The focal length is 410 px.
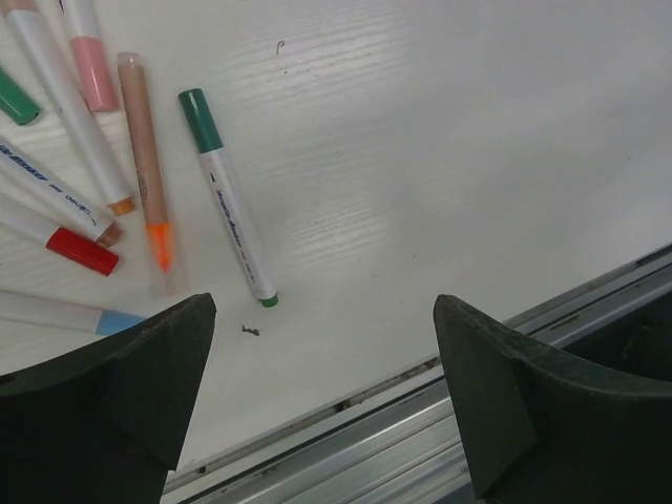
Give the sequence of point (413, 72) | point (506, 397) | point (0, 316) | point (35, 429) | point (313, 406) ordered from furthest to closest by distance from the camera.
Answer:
1. point (313, 406)
2. point (413, 72)
3. point (0, 316)
4. point (506, 397)
5. point (35, 429)

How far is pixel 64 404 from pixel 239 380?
188 millimetres

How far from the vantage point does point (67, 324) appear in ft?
0.685

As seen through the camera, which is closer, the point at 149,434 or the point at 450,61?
the point at 149,434

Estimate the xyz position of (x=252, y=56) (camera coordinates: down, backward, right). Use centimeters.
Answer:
(-10.4, -21.1, -4.5)

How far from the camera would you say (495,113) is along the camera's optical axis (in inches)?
10.55

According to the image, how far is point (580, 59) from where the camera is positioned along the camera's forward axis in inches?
11.06

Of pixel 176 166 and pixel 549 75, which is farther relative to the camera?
pixel 549 75

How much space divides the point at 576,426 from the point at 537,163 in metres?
0.267

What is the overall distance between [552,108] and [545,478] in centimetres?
27.7

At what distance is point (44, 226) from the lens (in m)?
0.193

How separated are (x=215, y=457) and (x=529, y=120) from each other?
0.303 meters

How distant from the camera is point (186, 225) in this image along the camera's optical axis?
0.220 m

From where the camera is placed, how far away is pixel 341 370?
0.274 metres

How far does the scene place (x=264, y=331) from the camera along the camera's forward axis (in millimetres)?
249

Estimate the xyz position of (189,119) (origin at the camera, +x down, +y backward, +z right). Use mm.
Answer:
(-69, -204, -74)

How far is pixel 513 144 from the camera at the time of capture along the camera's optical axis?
27.8cm

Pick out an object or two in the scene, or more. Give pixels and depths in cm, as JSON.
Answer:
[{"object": "green plastic pen cap", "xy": [200, 118], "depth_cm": 20.4}, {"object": "white bench", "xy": [441, 158], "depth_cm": 26.2}, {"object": "pink plastic pen cap", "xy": [92, 71], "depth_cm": 18.5}, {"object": "red plastic pen cap", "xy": [82, 252], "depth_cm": 20.0}]
